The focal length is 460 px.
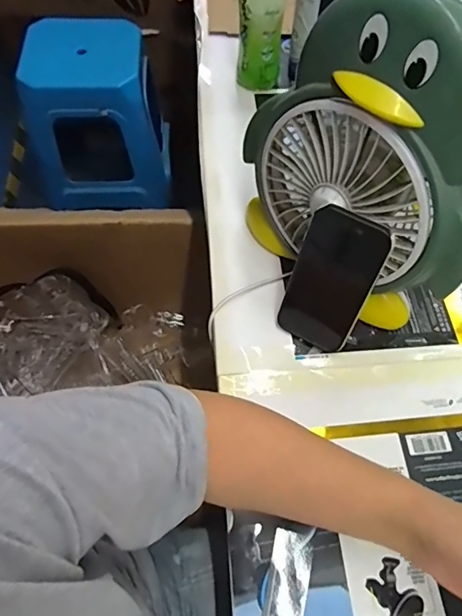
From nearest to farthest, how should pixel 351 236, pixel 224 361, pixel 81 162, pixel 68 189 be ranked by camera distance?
pixel 224 361, pixel 351 236, pixel 68 189, pixel 81 162

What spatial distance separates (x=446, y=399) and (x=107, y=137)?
134.8 centimetres

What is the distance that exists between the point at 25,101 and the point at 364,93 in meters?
1.072

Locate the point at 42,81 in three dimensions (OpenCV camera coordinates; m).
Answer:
(-0.444, -0.535, 1.123)

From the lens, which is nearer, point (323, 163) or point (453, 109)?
point (453, 109)

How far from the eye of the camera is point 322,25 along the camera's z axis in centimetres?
36.7

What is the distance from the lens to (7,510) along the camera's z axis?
0.709 feet

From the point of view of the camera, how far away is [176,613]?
458 mm

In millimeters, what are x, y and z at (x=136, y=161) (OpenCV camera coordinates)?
(-261, -407, 1305)

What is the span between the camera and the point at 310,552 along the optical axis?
1.305ft

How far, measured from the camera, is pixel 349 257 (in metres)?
0.632

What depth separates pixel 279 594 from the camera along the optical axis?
38.3 centimetres

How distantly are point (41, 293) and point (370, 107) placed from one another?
65.7 cm

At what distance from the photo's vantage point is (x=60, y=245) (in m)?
0.762

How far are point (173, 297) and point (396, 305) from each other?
0.498 meters

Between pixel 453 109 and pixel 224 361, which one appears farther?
pixel 224 361

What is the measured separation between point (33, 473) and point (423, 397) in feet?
1.239

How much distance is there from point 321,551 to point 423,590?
0.295 feet

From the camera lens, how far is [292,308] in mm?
683

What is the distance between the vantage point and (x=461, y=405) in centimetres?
46.4

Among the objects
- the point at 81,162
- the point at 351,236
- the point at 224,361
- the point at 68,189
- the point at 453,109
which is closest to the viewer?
the point at 453,109

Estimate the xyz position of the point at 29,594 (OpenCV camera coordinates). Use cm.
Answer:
(-8.9, 12.7, 21.1)
